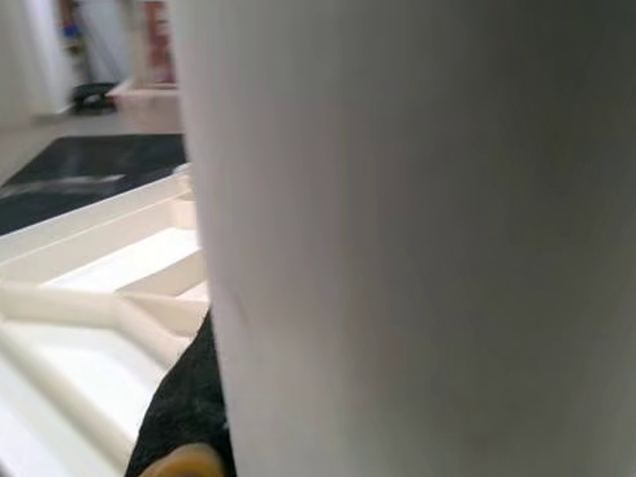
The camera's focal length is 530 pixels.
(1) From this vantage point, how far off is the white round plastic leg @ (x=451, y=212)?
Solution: Approx. 0.048m.
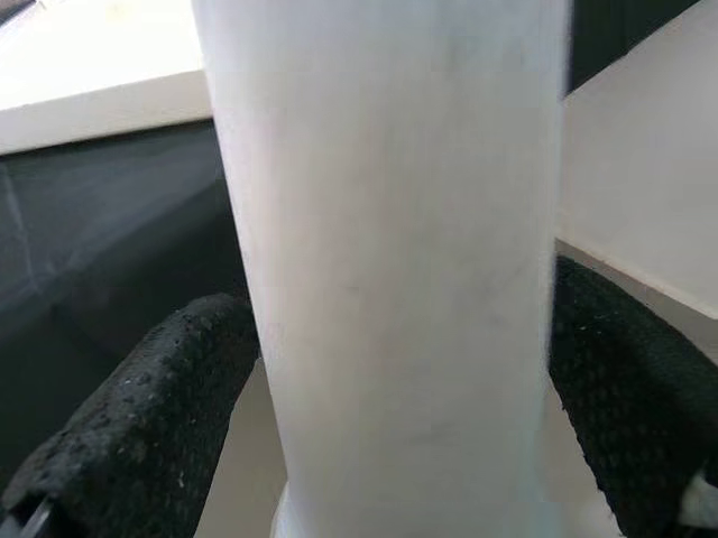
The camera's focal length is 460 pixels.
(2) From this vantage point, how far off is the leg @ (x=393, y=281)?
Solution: Approx. 0.058m.
